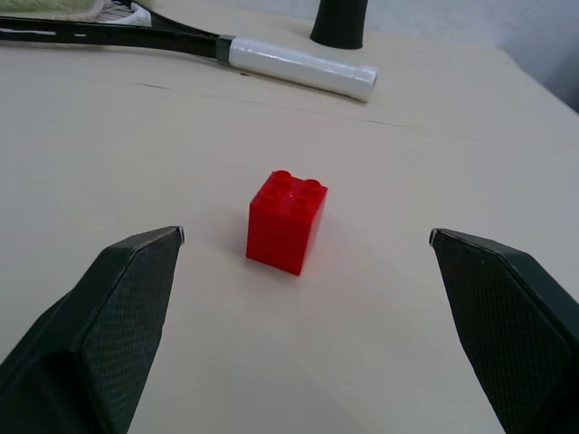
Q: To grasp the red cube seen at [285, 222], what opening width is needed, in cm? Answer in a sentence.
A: The real width of the red cube seen at [285, 222] is roughly 3.1 centimeters.
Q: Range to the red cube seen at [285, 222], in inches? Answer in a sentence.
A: Seen from the camera, the red cube seen at [285, 222] lies at a depth of 6.2 inches.
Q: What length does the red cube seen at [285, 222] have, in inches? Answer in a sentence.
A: A ruler laid along the red cube seen at [285, 222] would read about 1.8 inches.
